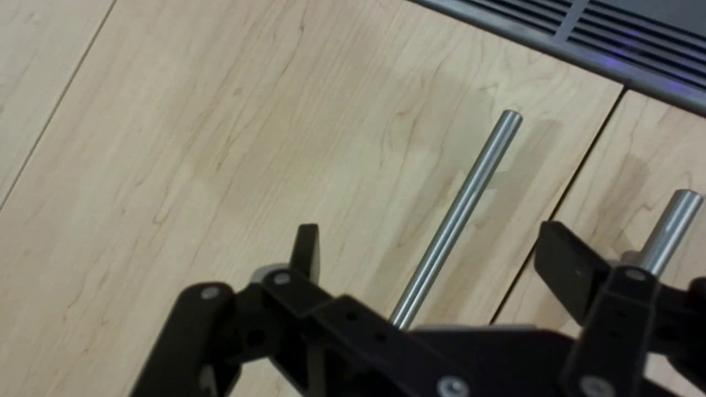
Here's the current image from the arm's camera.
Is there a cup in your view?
No, there isn't.
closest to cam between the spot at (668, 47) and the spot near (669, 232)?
the spot near (669, 232)
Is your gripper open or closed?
It is open.
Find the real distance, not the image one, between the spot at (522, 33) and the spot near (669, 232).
148 millimeters
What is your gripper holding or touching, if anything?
Nothing is visibly held between your gripper's fingers.
